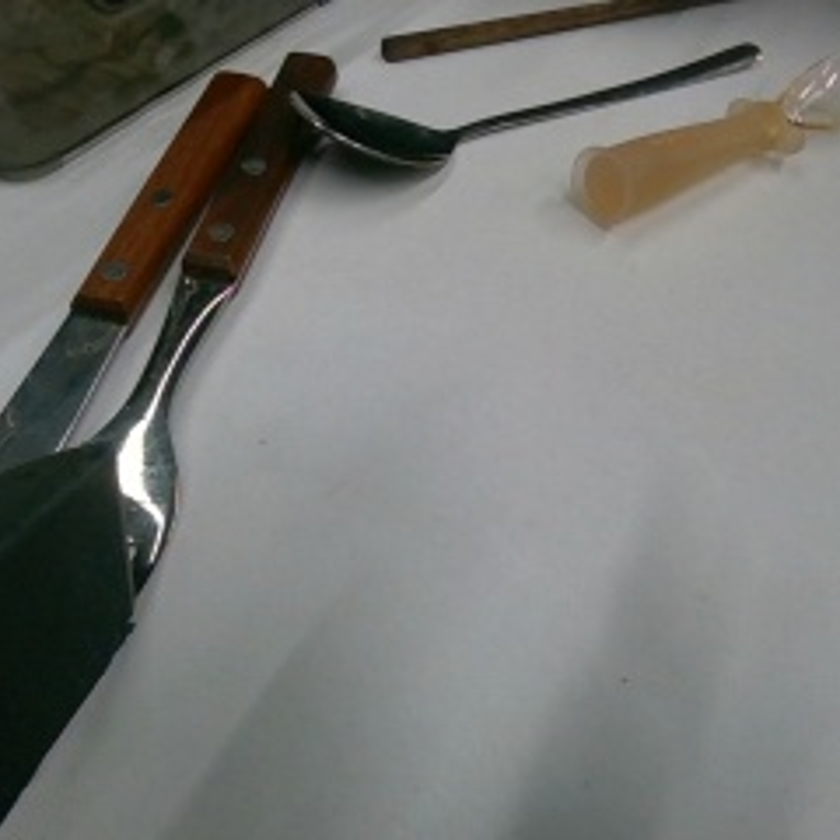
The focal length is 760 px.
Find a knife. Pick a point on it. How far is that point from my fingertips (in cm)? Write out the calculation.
Where the fingertips would meet: at (495, 469), depth ≈ 11.4 cm
Knife: at (29, 428), depth ≈ 14.5 cm
Ahead = object depth − fingertip depth = 14.5 − 11.4 = 3.1 cm
Right of the fingertips ≈ -8.7 cm
Down from the fingertips ≈ -0.6 cm
Distance = √(ahead² + right² + down²) = √(3.1² + (-8.7)² + (-0.6)²) = 9.3 cm
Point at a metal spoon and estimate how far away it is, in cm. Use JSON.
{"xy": [397, 141], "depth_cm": 20.9}
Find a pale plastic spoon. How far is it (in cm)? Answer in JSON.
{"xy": [635, 173], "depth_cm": 19.9}
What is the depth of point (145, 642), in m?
0.13
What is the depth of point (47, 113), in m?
0.19
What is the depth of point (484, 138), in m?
0.23
